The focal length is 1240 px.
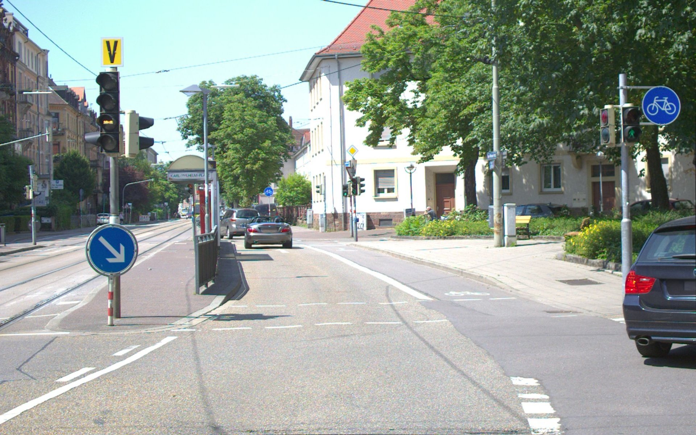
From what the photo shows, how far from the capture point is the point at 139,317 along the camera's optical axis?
56.5 feet

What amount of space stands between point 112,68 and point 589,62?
11.1m

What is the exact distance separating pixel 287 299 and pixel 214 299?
182 centimetres

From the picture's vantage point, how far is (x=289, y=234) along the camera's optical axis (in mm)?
47331

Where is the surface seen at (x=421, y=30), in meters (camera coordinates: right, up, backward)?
(3.80, 9.09, -62.34)

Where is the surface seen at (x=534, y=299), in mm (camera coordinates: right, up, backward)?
(3247, -1485, -21391)

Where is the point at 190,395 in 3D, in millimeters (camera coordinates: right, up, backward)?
(-1266, -1478, -10114)

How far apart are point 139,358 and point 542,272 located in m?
15.0

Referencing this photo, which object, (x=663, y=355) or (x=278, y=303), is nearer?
(x=663, y=355)

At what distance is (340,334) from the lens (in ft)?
49.4

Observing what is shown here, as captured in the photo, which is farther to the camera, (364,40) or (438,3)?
(364,40)

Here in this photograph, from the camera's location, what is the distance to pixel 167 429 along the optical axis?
28.3ft

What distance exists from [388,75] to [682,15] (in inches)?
1955

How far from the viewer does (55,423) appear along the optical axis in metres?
8.88

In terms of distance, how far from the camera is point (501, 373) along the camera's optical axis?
11443 mm

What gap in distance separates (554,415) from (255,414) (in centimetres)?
223

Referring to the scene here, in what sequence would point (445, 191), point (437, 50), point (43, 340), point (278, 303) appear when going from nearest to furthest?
point (43, 340) < point (278, 303) < point (437, 50) < point (445, 191)

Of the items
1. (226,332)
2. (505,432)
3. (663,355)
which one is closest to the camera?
(505,432)

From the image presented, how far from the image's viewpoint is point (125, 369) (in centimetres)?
1193

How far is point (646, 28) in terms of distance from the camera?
23.4 metres

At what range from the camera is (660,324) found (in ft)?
35.8

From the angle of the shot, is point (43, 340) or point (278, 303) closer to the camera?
point (43, 340)

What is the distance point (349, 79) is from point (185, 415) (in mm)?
63652
